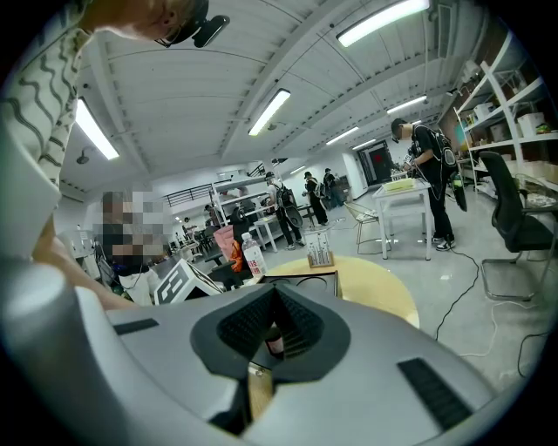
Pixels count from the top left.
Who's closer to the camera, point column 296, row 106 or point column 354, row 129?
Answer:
Point column 296, row 106.
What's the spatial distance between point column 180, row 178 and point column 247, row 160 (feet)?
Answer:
8.8 feet.
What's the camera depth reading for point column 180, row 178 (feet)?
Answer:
13.3 feet.
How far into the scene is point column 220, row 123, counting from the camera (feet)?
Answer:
6.9 feet.
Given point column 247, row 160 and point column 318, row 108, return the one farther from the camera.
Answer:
Point column 247, row 160.
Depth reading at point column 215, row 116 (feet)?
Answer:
6.1 feet.
